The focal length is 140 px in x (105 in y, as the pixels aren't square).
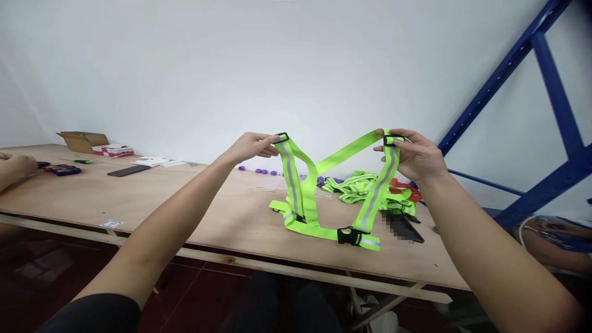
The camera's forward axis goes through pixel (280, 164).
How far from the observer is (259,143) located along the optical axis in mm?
310

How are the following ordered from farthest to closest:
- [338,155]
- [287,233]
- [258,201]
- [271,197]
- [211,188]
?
1. [271,197]
2. [258,201]
3. [287,233]
4. [338,155]
5. [211,188]

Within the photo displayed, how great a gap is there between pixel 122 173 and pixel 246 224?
0.777 meters

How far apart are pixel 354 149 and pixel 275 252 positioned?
1.326 feet

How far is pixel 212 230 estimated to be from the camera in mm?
407

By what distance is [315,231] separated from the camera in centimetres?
43.3

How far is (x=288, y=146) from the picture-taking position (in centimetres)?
34.9

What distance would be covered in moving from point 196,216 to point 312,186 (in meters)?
0.268

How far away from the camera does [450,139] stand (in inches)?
28.63

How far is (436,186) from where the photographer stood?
24.4 centimetres

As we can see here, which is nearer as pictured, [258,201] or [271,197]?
[258,201]

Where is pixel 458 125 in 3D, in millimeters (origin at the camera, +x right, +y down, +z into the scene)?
(864, -254, 694)

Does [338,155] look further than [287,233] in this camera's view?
No

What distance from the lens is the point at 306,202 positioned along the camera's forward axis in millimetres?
395

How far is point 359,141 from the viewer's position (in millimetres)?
324

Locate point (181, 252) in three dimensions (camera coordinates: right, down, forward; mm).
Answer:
(-329, 387, 478)

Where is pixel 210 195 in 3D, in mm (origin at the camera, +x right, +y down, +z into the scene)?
(-128, 73, 263)

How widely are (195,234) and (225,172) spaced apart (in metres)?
0.286

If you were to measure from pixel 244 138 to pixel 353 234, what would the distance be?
0.408m

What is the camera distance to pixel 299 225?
1.417 ft

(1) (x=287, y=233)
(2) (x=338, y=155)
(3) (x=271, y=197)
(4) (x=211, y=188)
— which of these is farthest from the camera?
(3) (x=271, y=197)

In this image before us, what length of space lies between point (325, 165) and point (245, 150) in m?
0.203
